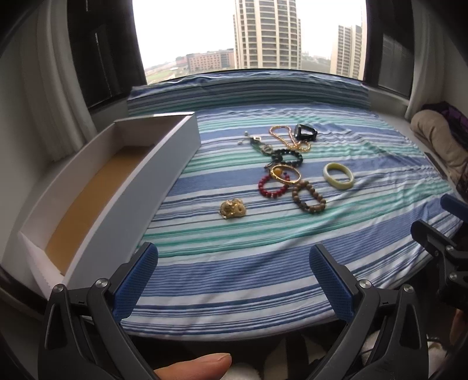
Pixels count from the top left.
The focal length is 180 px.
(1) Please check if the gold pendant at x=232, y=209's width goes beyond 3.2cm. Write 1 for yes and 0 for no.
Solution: 1
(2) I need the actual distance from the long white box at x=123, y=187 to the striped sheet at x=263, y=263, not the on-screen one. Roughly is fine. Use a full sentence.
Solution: The segment joining the long white box at x=123, y=187 and the striped sheet at x=263, y=263 has a length of 24cm.
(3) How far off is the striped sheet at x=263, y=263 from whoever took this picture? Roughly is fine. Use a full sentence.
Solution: The estimated depth of the striped sheet at x=263, y=263 from the camera is 25cm.
